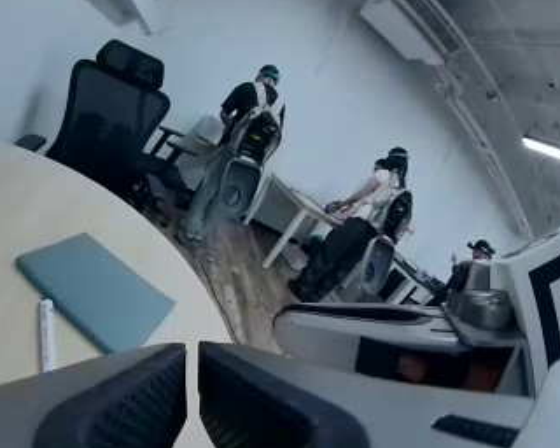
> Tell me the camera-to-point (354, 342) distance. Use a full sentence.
The range from the camera to point (354, 342) is 0.14 m.
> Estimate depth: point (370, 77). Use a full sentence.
From where the picture was taken, point (370, 77) is about 3.30 m away.
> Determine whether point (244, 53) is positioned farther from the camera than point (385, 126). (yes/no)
no
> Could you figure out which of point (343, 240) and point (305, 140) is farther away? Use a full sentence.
Out of point (343, 240) and point (305, 140), the one further from the camera is point (305, 140).
